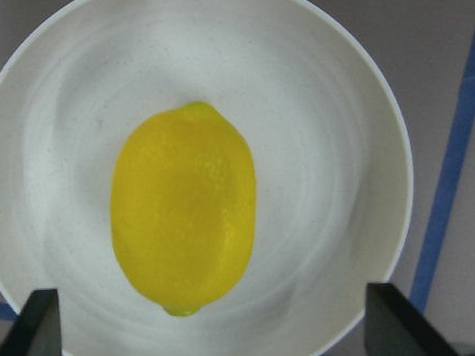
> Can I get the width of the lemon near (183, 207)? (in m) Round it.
0.06 m.
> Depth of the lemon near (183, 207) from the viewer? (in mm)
191 mm.
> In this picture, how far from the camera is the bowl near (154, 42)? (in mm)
233 mm.
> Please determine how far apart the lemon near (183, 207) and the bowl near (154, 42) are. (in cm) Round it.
8 cm.
